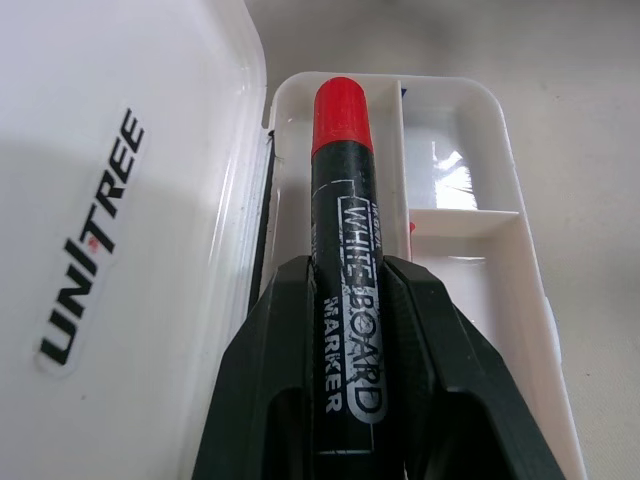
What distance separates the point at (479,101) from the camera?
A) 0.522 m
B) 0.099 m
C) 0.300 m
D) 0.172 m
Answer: D)
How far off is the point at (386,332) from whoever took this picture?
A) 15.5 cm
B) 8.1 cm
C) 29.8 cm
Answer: B)
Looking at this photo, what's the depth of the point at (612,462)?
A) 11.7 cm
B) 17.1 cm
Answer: A)
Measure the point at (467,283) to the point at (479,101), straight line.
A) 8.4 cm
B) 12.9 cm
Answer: A)
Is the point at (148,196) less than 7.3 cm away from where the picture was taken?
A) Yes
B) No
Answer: B)
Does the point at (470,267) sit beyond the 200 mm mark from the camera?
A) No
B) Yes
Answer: A)
